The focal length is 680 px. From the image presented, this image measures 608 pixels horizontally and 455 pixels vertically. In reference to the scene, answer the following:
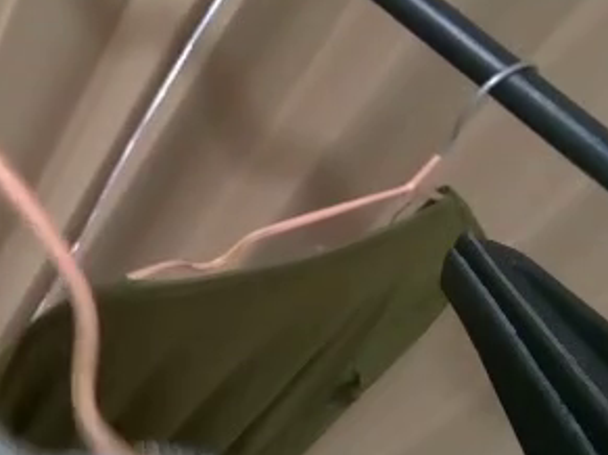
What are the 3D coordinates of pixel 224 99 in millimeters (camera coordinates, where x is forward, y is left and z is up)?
(688, 82, 128)

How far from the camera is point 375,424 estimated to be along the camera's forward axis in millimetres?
803

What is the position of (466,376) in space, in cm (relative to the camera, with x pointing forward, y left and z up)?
(74.4, -16.3, -15.6)

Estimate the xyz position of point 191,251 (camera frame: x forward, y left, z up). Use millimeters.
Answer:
(793, 134, -28)

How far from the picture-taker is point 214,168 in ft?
2.387

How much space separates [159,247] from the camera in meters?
0.809

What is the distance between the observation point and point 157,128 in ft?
2.382

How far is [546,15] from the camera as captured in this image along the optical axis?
0.565 m

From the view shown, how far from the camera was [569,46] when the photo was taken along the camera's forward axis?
0.570 meters

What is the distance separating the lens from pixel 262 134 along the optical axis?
697 millimetres

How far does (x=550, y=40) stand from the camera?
1.879 ft

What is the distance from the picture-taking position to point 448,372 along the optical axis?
2.439 ft

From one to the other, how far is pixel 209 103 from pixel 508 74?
39.1 cm

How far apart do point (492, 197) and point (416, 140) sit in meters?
0.082

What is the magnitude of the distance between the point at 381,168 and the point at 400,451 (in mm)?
347
